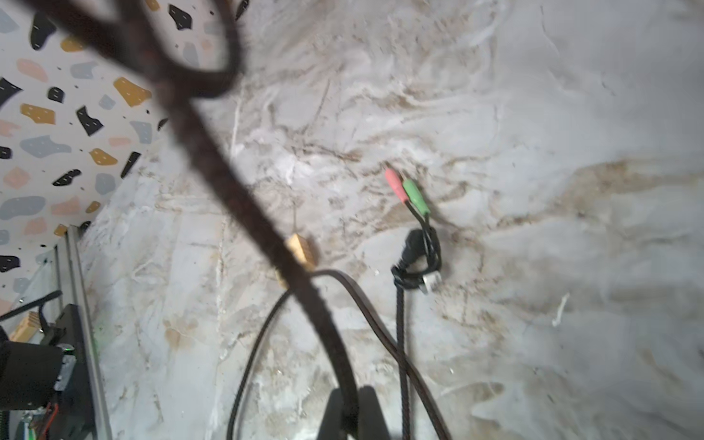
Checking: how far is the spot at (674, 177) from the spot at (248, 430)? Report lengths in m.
0.296

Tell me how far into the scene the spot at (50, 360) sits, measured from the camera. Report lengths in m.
0.357

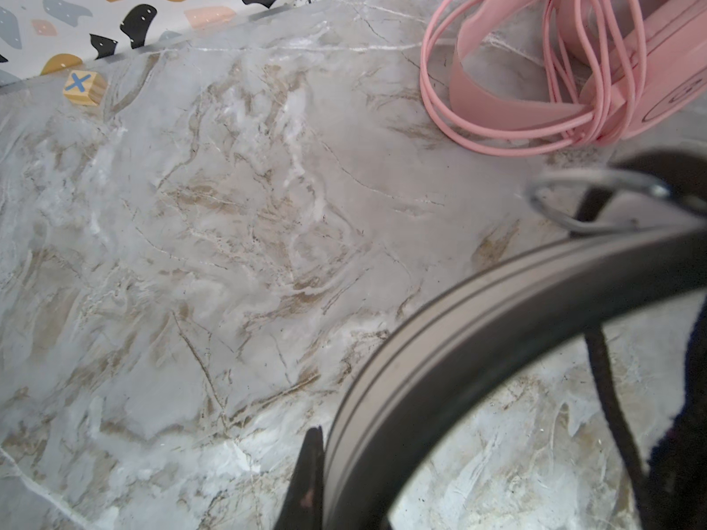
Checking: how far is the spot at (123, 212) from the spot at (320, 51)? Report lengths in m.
0.256

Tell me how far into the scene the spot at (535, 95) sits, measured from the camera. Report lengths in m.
0.308

